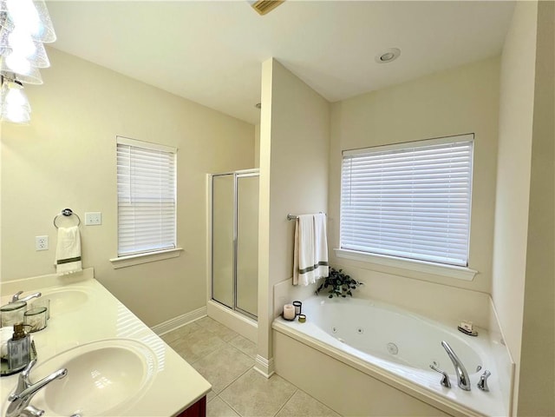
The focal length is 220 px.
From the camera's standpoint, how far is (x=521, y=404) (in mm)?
932

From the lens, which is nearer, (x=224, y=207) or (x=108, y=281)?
(x=108, y=281)

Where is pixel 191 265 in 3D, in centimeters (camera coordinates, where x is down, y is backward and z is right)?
(68, -265, -103)

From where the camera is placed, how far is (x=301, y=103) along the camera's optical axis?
2141 millimetres

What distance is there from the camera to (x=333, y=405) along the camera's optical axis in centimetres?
158

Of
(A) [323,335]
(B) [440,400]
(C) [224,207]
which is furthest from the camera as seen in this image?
(C) [224,207]

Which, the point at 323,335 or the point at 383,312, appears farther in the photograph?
the point at 383,312

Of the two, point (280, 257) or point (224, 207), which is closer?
point (280, 257)

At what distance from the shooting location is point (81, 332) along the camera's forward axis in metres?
1.14

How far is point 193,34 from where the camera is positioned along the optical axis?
1.55m

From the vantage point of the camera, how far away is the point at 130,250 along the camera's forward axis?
7.15 ft

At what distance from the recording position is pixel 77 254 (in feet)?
5.81

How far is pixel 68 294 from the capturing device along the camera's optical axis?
1.66m

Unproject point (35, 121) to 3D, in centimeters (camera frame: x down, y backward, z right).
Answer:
(-64, -162, -177)

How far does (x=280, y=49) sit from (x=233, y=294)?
246 cm

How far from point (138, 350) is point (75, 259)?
49.3 inches

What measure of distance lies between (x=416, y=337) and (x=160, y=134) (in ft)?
10.3

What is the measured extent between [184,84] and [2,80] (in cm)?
124

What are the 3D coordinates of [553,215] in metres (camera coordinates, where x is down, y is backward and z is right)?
(0.03, -0.87, 1.09)

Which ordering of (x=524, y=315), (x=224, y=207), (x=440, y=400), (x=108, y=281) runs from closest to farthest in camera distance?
(x=524, y=315)
(x=440, y=400)
(x=108, y=281)
(x=224, y=207)

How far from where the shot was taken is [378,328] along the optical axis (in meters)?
2.15

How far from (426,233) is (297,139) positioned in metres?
1.48

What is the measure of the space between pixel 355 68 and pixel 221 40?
113 cm
